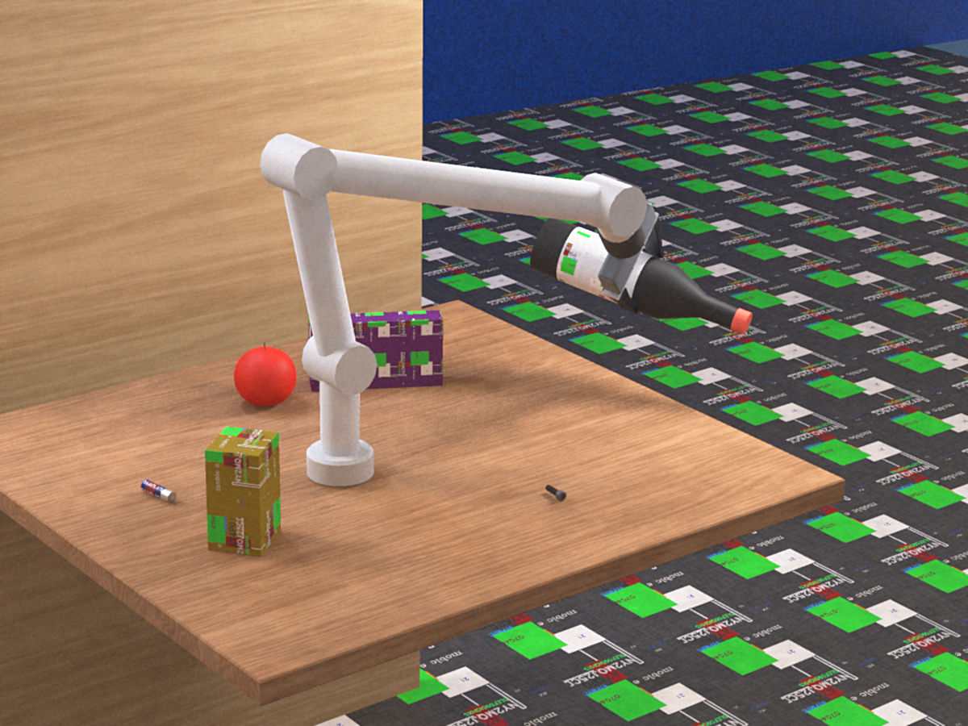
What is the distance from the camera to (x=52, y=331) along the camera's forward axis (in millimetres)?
3140

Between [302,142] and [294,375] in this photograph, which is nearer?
[302,142]

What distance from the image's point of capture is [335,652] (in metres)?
2.426

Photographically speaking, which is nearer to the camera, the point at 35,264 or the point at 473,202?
the point at 473,202

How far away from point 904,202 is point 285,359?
11.530ft

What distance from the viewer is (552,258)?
10.144 feet

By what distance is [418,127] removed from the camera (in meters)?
3.421

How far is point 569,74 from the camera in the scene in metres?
7.100

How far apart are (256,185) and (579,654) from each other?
1.068m

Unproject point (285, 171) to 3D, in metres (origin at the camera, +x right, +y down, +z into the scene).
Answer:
(-0.225, -0.217, 2.631)

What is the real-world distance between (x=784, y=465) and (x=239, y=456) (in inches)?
27.93

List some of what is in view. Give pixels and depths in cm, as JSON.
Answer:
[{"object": "battery", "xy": [158, 491], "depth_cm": 276.4}, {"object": "box", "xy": [243, 490], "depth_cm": 260.6}]

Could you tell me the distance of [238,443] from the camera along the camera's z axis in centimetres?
261.7

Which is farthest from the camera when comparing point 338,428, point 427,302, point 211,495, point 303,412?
point 427,302

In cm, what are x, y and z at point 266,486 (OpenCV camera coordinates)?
(-24.5, 14.0, 262.4)

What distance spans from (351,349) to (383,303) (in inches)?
29.00

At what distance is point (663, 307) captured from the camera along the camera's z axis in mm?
3051

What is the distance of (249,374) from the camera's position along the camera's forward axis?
3000 mm
